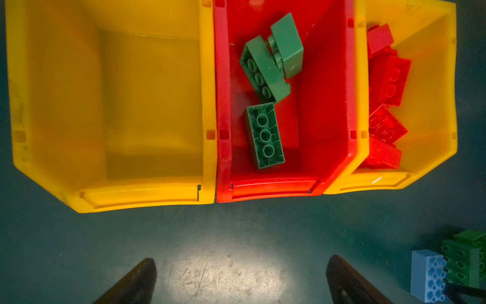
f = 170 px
### If the photo were a map with north at the top, would the blue brick near (427, 285) be south of the green lego near (260, 117)?
yes

### Were the blue brick near (427, 285) and the green lego near (260, 117) swapped, would the camera then see the blue brick near (427, 285) to the left or right of the green lego near (260, 117)?
left

### If the blue brick near (427, 285) and the green lego near (260, 117) swapped places, would the blue brick near (427, 285) end up farther right in the picture?
no

